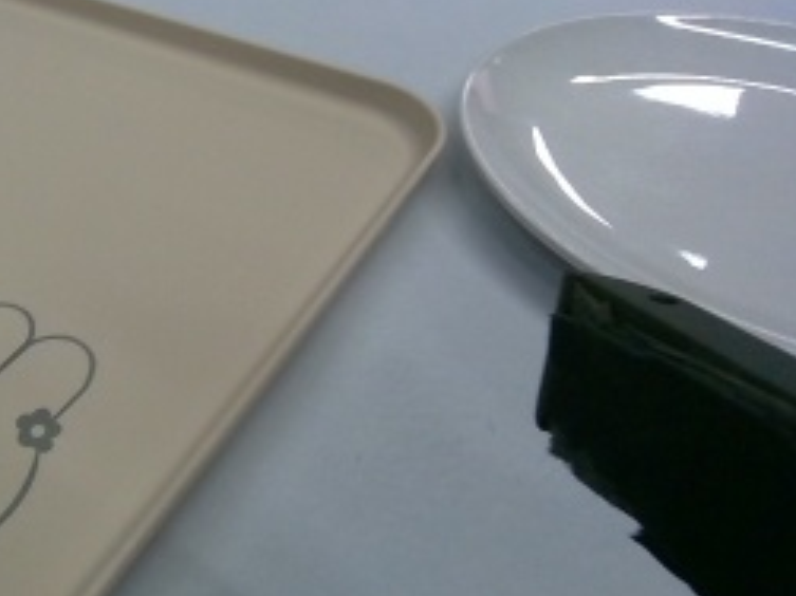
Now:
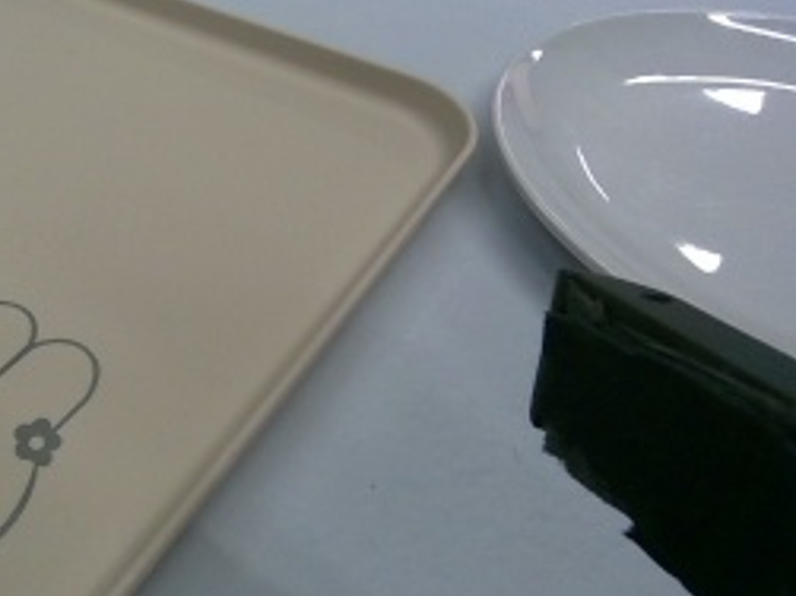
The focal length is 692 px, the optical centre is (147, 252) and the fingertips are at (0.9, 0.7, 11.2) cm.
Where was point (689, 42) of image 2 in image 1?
[641, 42]
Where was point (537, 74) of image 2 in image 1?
[499, 75]
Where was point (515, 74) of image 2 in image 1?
[479, 76]
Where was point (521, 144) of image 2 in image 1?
[487, 141]
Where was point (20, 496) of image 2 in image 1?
[24, 480]
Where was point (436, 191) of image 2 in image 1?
[407, 187]
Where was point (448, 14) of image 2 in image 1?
[417, 23]
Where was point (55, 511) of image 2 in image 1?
[56, 494]
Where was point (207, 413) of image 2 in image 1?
[198, 399]
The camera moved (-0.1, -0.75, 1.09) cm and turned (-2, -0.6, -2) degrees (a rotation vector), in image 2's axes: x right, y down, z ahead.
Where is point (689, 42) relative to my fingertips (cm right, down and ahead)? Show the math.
In image 1: (641, 42)
Lens distortion: small
Corrected for the turn = (641, 42) rotated by (2, 0.6, 2) degrees = (665, 32)
Shift in x = 665 - 689 = -24 px
Pixels from centre = 665 - 147 = 518 px
Depth = (focal length · move right - pixels from centre · move ahead) / shift = (692 · (-0.1) - 518 · 1.09) / (-24) = (-69.2 - 564.62) / (-24) = -633.82 / (-24) = 26.4 cm
Right of the camera ≈ 20.9 cm
Down from the camera ≈ -8.1 cm
From the fingertips = (right, down, depth) - fingertips = (20.9, -8.1, 26.4) - (0.9, 0.7, 11.2) = (20.0, -8.8, 15.2) cm
Would the fingertips close on that exact spot? no
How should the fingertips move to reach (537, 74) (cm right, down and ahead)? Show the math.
In image 1: (499, 75)
Lens distortion: small
Corrected for the turn = (499, 75) rotated by (2, 0.6, 2) degrees = (518, 61)
Shift in x = 518 - 537 = -19 px
Pixels from centre = 518 - 147 = 371 px
Depth = (focal length · move right - pixels from centre · move ahead) / shift = (692 · (-0.1) - 371 · 1.09) / (-19) = (-69.2 - 404.39) / (-19) = -473.59 / (-19) = 24.9 cm
Right of the camera ≈ 14.2 cm
Down from the camera ≈ -6.5 cm
From the fingertips = (right, down, depth) - fingertips = (14.2, -6.5, 24.9) - (0.9, 0.7, 11.2) = (13.3, -7.2, 13.7) cm
Would the fingertips close on that exact spot? no
